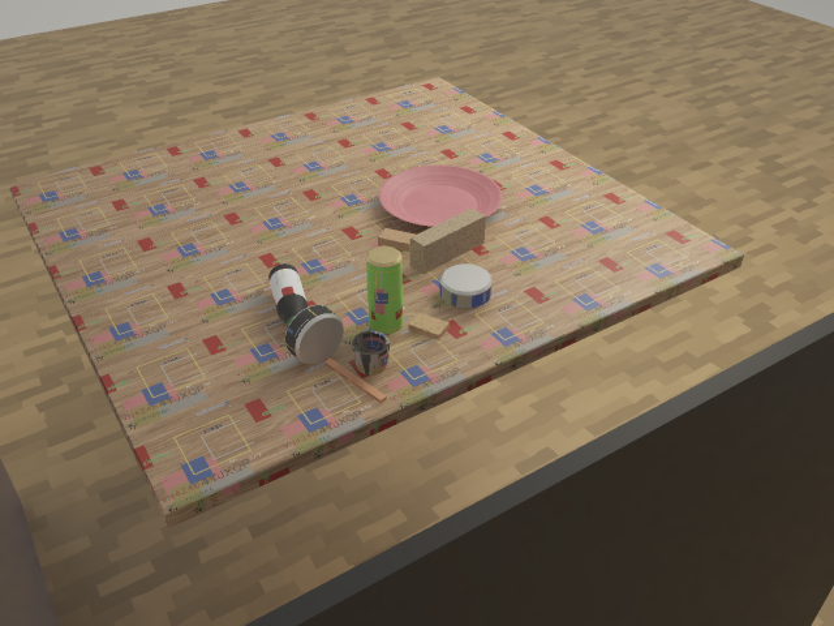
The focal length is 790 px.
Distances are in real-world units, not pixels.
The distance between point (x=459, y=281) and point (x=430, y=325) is 4 inches.
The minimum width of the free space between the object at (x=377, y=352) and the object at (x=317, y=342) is 1 inch.
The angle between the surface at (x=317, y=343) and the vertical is 0 deg.
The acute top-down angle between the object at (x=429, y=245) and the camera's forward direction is 48 deg.
